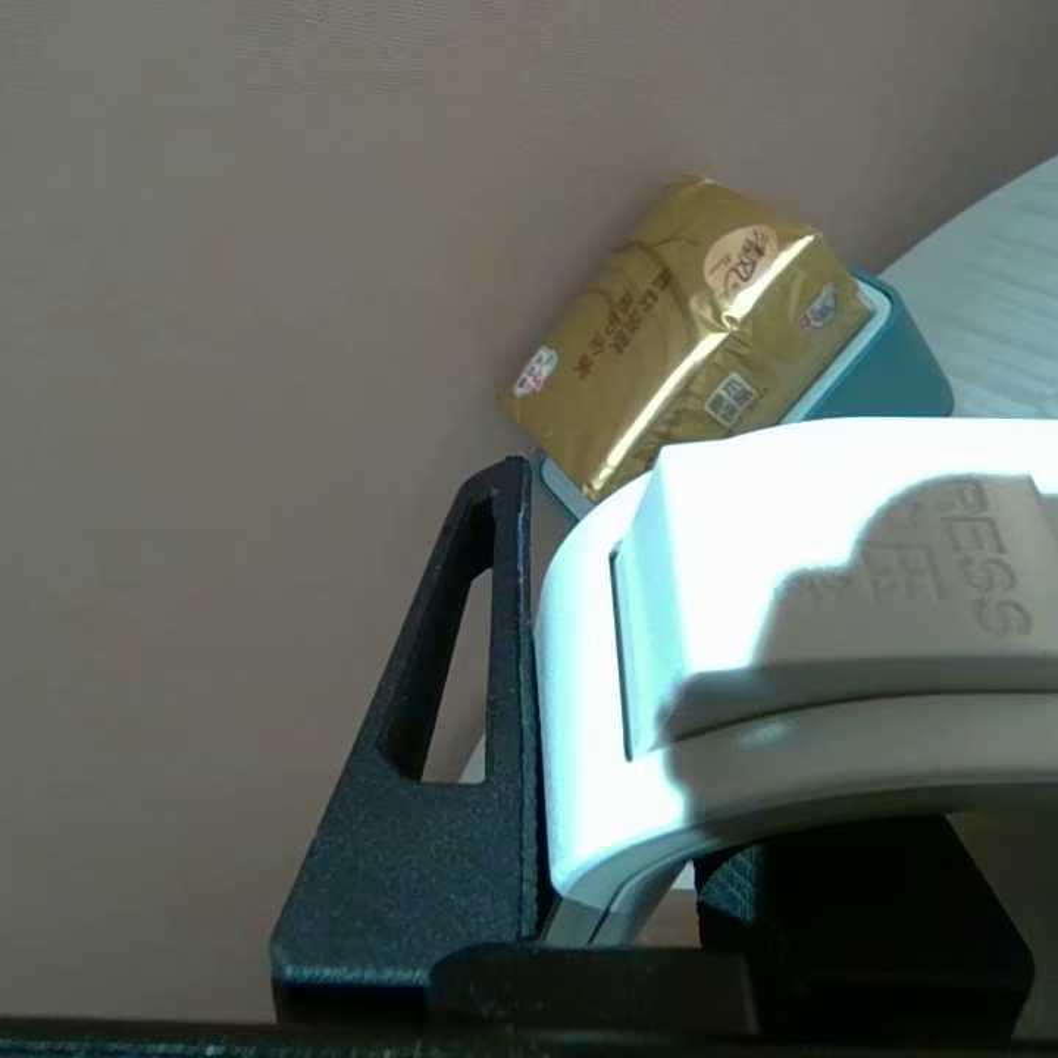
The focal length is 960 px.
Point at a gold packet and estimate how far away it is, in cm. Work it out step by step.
Pixel: (716, 318)
Opposite edges: (568, 477), (796, 222)
Size in the image = √((796 − 568)² + (477 − 222)²) = 342 px
True size ≈ 14.4 cm
Depth = focal length × true size / size in the image = 960 × 14.4 / 342 = 40.4 cm
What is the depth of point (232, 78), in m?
0.342
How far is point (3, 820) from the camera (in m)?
0.471
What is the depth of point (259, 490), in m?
0.442
